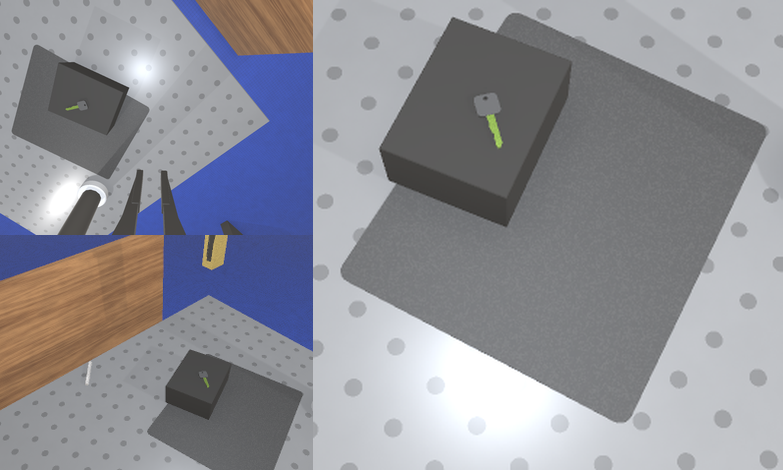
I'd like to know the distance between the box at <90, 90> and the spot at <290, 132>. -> roughly 135.1 centimeters
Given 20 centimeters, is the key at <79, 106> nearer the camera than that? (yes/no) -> no
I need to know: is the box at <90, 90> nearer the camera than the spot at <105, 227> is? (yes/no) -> yes
